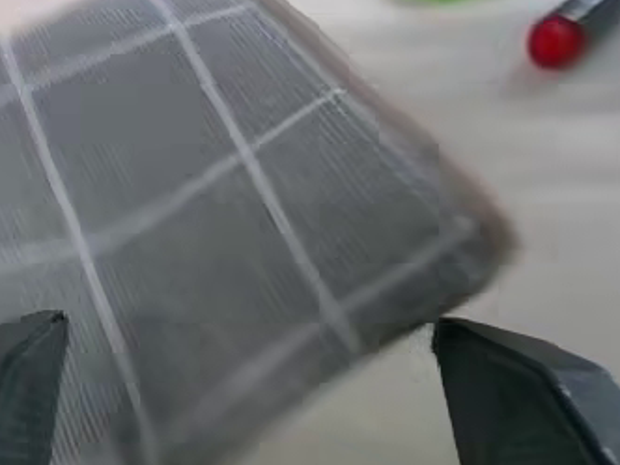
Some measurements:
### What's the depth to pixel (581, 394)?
7.4 centimeters

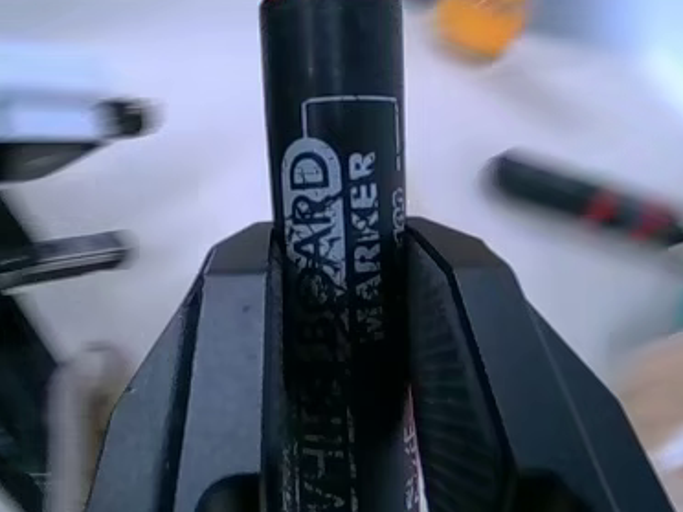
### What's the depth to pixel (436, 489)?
8.0 centimeters

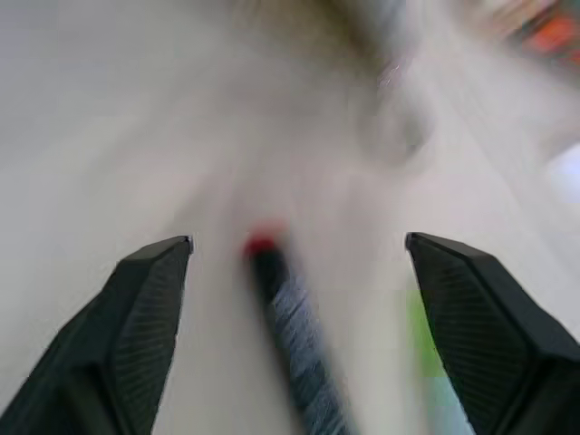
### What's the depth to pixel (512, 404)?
6.1 centimeters

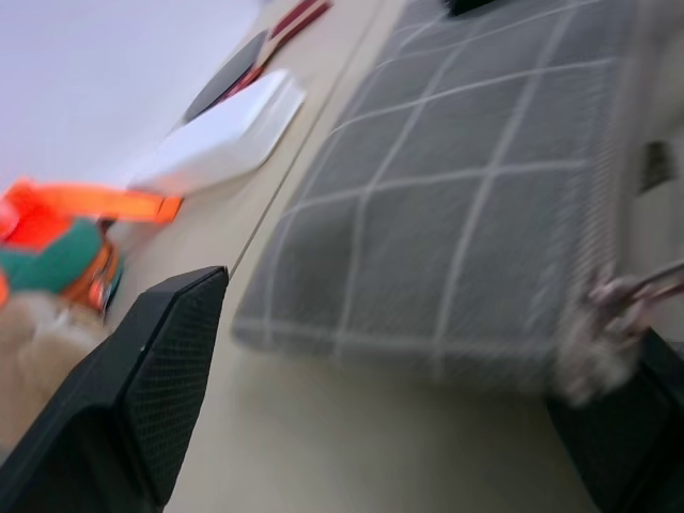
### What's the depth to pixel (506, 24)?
13.2 centimeters

